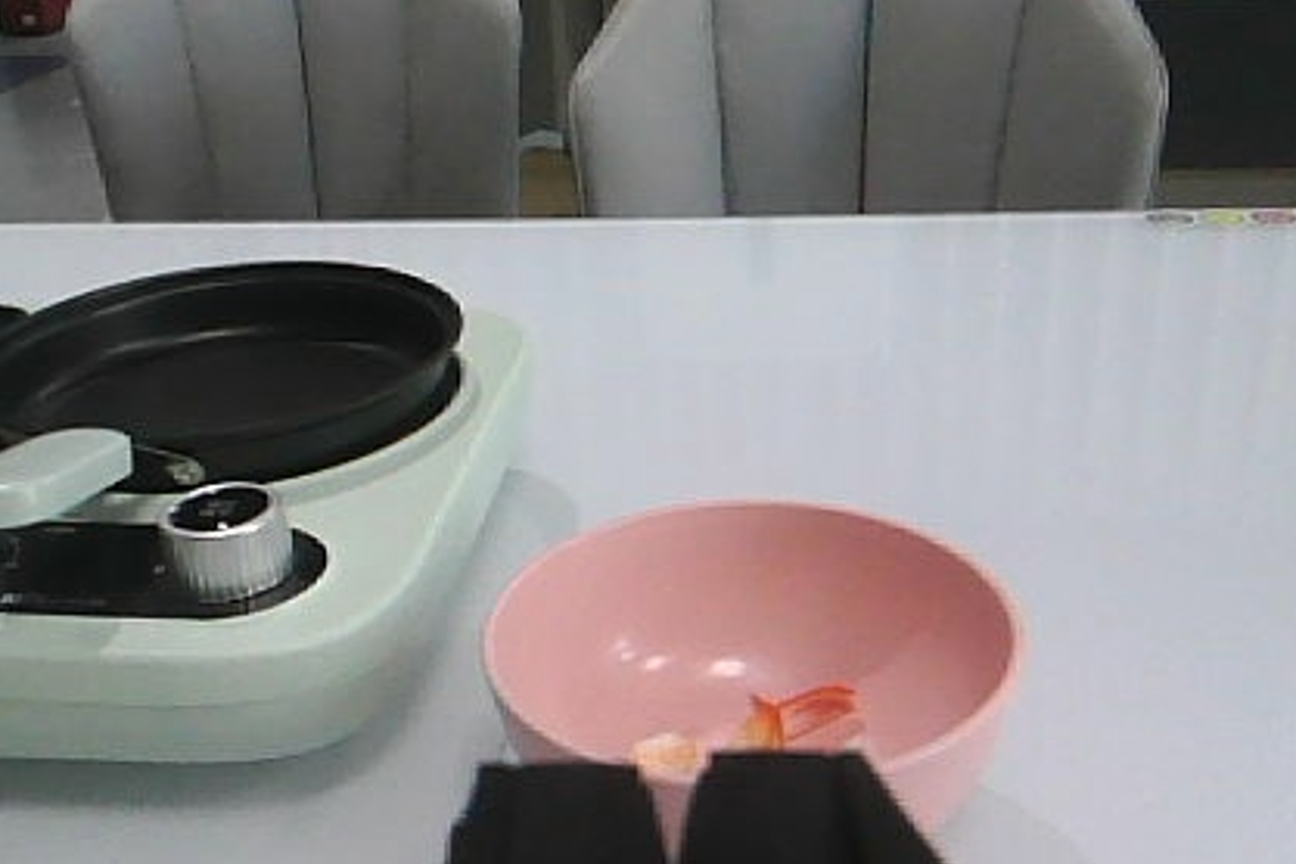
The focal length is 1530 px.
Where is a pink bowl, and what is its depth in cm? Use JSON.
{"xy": [651, 623], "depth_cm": 42.5}
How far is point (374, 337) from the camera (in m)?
0.573
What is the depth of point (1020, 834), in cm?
39.2
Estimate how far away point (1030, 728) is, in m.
0.434
